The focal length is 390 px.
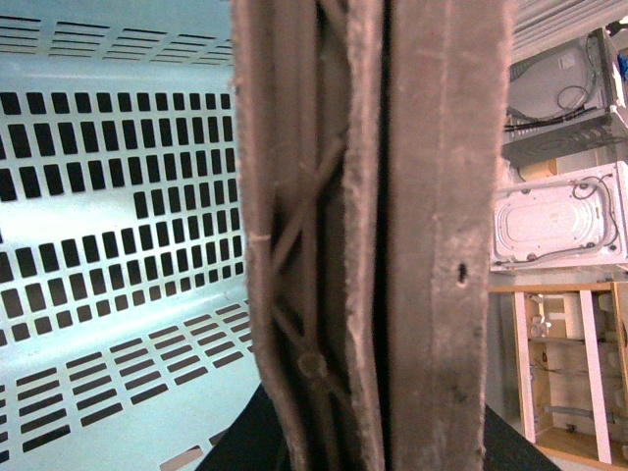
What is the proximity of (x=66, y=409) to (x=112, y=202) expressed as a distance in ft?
0.470

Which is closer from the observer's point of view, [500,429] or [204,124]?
[500,429]

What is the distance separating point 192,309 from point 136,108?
0.554 ft

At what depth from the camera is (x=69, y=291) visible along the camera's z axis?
0.936ft

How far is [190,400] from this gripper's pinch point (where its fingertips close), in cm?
20.4

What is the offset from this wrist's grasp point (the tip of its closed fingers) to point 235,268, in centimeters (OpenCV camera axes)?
(-8.0, 0.4, 25.7)

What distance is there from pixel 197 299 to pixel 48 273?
114mm

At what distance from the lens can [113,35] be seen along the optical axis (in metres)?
0.212

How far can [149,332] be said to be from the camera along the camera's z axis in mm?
325

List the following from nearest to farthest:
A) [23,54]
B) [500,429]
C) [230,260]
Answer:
[500,429]
[23,54]
[230,260]

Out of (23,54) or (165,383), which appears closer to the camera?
(23,54)

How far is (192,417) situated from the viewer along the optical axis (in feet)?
0.819

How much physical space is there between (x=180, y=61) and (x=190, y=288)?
180 mm

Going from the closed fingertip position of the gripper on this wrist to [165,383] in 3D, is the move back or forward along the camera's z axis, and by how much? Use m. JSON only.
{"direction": "forward", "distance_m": 0.176}

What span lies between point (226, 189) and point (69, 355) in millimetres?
176

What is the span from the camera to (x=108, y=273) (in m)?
0.298

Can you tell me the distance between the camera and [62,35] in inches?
7.96

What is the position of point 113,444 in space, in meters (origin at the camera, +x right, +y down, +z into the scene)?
(-0.120, 0.122, 0.233)

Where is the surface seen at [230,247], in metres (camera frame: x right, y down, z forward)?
(-0.075, 0.007, 0.351)

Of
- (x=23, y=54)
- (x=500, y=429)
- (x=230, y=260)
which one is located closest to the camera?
(x=500, y=429)

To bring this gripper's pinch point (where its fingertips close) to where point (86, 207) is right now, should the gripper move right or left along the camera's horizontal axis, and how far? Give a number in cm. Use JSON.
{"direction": "left", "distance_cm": 17.1}

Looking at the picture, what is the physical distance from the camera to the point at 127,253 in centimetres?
30.2

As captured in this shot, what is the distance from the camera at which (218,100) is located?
31.0 cm

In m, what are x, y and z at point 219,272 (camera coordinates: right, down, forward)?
(-0.084, 0.029, 0.350)

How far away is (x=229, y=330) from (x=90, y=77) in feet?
0.688

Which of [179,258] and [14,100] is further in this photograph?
[179,258]

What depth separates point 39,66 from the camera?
0.769ft
